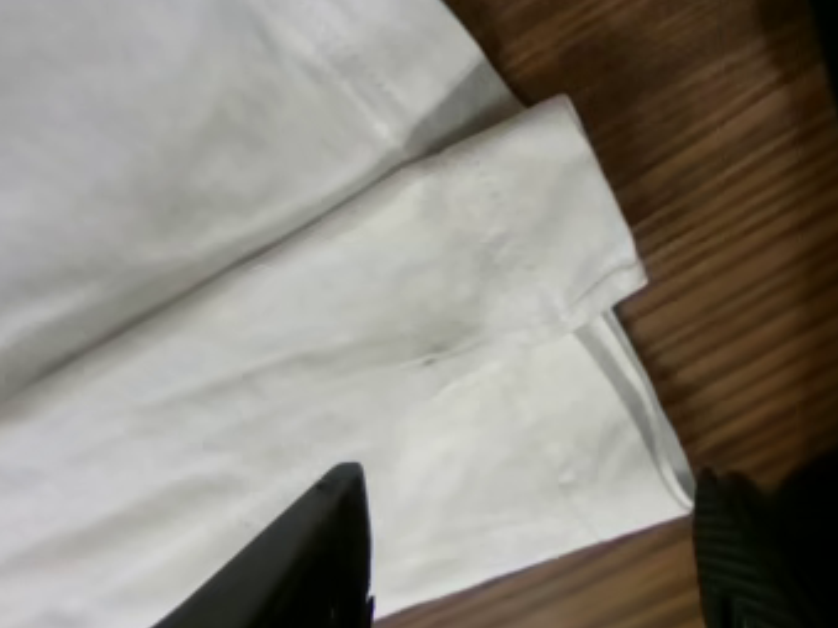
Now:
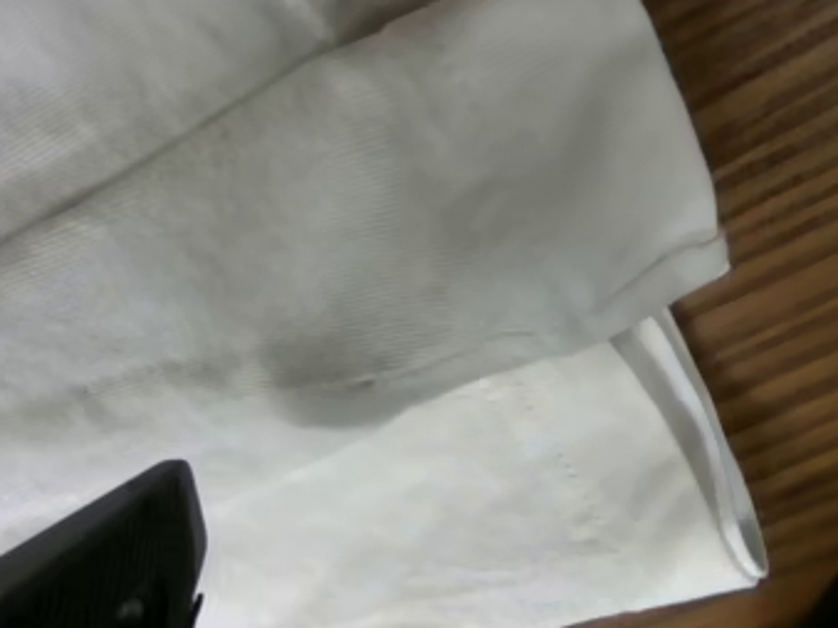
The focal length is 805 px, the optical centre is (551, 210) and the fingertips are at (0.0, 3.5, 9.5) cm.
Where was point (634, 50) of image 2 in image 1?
[582, 161]
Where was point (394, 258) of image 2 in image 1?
[447, 281]
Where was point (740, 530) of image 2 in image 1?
[673, 471]
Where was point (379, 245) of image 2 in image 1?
[439, 274]
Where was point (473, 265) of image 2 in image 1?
[495, 284]
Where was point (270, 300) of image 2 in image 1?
[370, 311]
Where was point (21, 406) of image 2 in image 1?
[207, 386]
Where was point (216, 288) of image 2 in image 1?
[337, 305]
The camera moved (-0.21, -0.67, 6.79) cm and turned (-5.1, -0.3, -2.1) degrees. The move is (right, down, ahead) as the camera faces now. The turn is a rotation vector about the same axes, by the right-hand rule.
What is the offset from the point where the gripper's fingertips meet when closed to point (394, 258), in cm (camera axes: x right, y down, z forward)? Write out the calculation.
In image 1: (447, 281)
Lens distortion: small
With the camera's turn undone = (447, 281) rotated by (5.1, 0.3, 2.1) degrees = (450, 205)
Parallax in x = 450 - 394 = 56 px
Pixels from centre = 450 - 551 = -101 px
Depth = (focal length * move right - pixels from centre * move ahead) / parallax = (805 * (-0.21) - (-101) * 6.79) / 56 = (-169.05 - (-685.79)) / 56 = 516.74 / 56 = 9.2 cm
Right of the camera = (x - centre x) * depth / focal length = (394 - 551) * 9.2 / 805 = -1.8 cm
Down from the camera = (y - centre y) * depth / focal length = (258 - 210) * 9.2 / 805 = 0.5 cm
From the fingertips = (right, down, depth) - fingertips = (-1.8, 0.5, 9.2) - (0.0, 3.5, 9.5) = (-1.8, -3.0, -0.3) cm
Between the fingers? no
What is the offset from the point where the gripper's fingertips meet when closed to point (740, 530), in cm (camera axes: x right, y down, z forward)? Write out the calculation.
In image 1: (673, 471)
Lens distortion: small
With the camera's turn undone = (673, 471) rotated by (5.1, 0.3, 2.1) degrees = (666, 398)
Parallax in y = 398 - 530 = -132 px
Pixels from centre = 398 - 210 = 188 px
Depth = (focal length * move down - pixels from centre * move ahead) / parallax = (805 * (-0.67) - 188 * 6.79) / (-132) = (-539.35 - 1276.52) / (-132) = -1815.87 / (-132) = 13.8 cm
Right of the camera = (x - centre x) * depth / focal length = (740 - 551) * 13.8 / 805 = 3.2 cm
Down from the camera = (y - centre y) * depth / focal length = (530 - 210) * 13.8 / 805 = 5.5 cm
From the fingertips = (right, down, depth) - fingertips = (3.2, 5.5, 13.8) - (0.0, 3.5, 9.5) = (3.2, 2.0, 4.3) cm
Between the fingers? no
